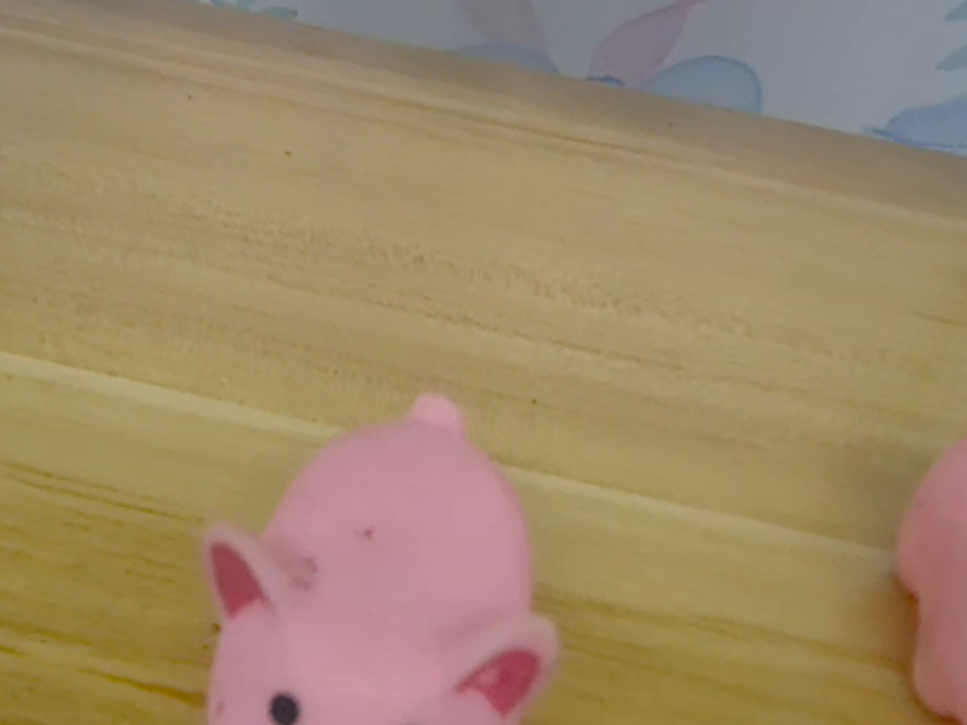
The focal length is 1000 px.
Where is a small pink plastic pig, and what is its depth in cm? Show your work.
Position in the image: (364, 667)
Edge pixels: (214, 658), (557, 651)
Apparent size = sqrt((557 - 214)^2 + (658 - 651)^2) = 343 px
True size: about 3.1 cm
Distance from the camera = focal length * true size / apparent size = 1000 * 3.1 / 343 = 9.0 cm
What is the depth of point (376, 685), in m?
0.086
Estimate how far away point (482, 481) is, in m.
0.105
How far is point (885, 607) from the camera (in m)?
0.133
